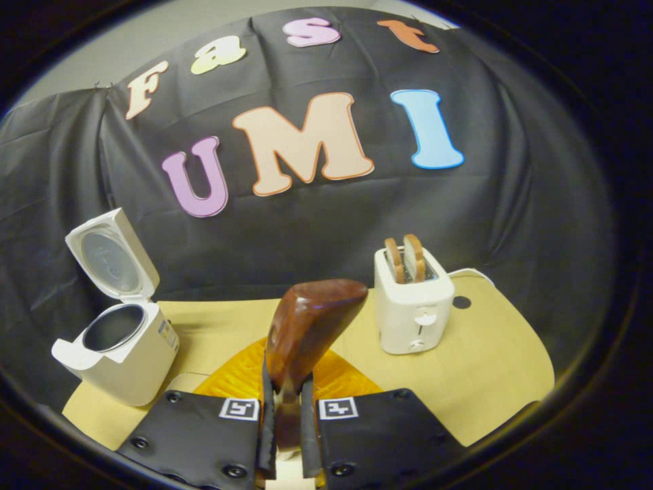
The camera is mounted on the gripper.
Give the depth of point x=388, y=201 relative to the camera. About 63.1 cm.
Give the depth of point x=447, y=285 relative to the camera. About 33.3 cm.
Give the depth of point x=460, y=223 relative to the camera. About 59.9 cm.
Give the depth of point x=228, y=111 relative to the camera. About 53.2 cm.
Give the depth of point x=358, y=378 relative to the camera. About 9.0 cm.
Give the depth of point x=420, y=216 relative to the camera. About 62.7 cm.
